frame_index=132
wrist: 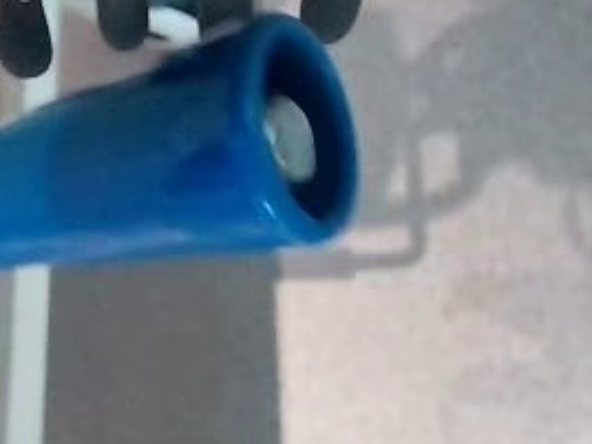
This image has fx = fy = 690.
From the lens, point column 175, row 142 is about 6 inches away.
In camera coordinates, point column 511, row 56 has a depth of 22 inches.
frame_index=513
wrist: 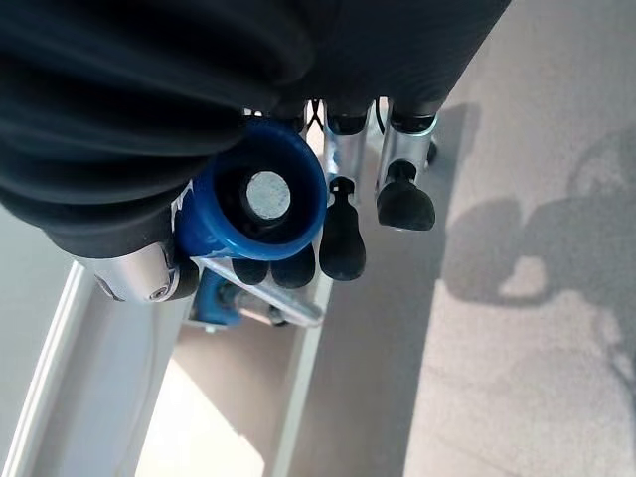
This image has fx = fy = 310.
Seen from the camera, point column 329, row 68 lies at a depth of 3 inches.
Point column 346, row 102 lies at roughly 4 inches from the camera.
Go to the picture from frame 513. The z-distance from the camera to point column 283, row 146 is 4 inches.
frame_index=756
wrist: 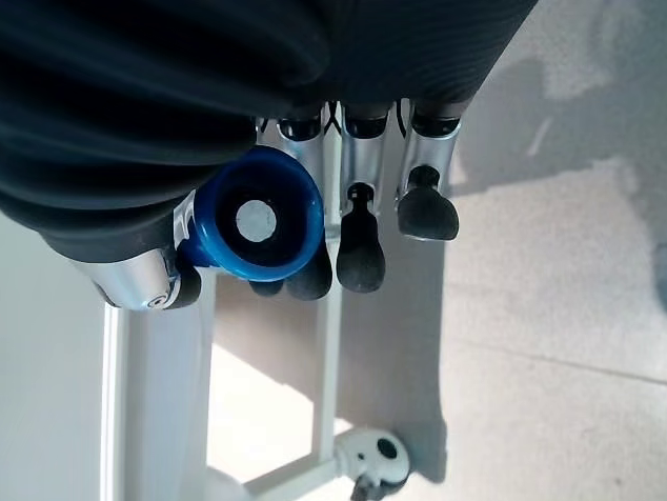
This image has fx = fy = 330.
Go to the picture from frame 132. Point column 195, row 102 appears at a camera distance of 6 inches.
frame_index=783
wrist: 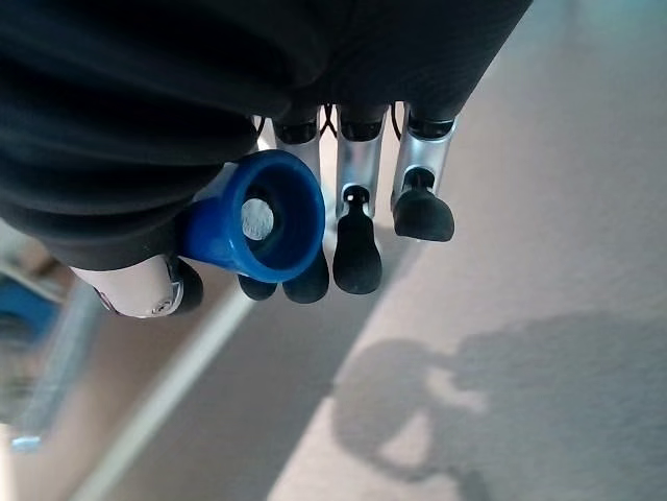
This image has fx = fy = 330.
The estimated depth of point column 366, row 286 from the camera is 5 inches.
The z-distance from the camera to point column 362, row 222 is 5 inches.
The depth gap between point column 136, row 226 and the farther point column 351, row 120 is 2 inches.
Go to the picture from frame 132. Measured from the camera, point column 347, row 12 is 7 inches away.
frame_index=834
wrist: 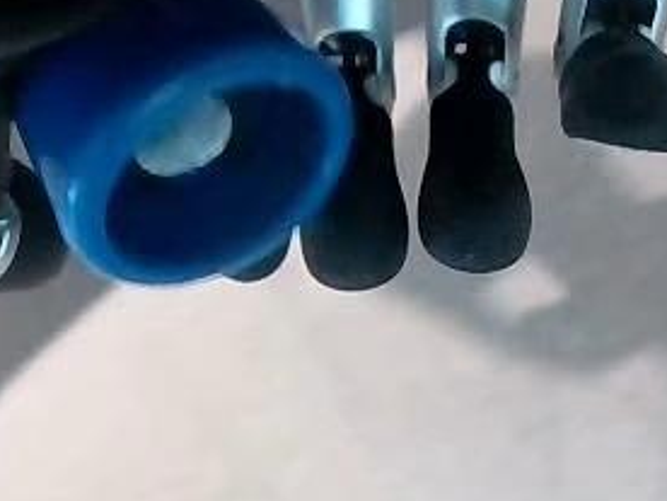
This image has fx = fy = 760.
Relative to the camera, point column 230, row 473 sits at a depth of 16 inches.
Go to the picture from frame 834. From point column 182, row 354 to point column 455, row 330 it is 6 inches.
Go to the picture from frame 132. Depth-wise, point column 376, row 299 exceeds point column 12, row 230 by 16 inches.
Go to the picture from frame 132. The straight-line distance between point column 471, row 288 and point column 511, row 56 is 7 inches.
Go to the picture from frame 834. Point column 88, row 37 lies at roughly 3 inches from the camera.
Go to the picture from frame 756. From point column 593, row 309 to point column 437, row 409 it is 12 inches.
